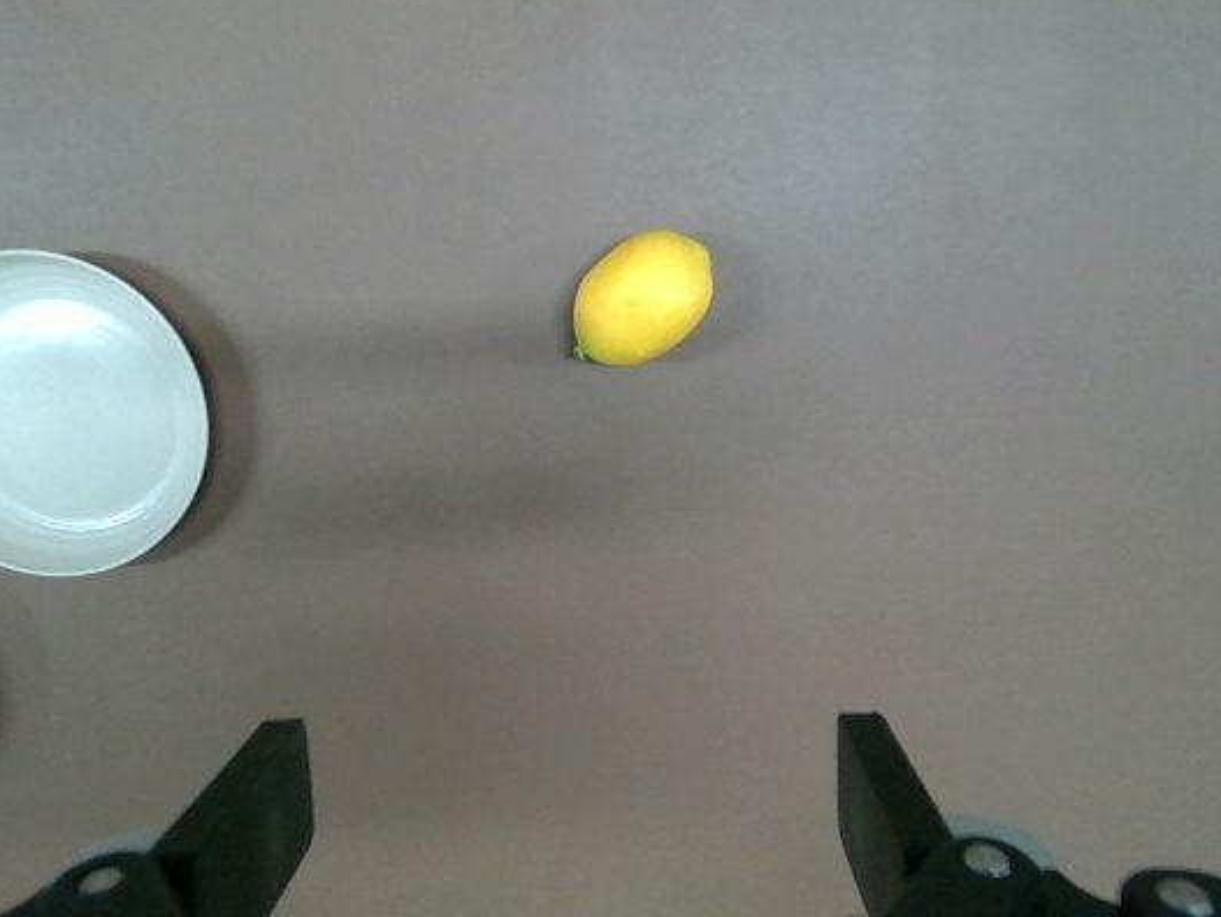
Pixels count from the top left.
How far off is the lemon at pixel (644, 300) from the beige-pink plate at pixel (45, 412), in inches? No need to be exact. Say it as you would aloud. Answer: fifteen inches
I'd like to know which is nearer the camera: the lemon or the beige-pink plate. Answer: the lemon
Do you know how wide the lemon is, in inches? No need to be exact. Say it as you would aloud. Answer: three inches
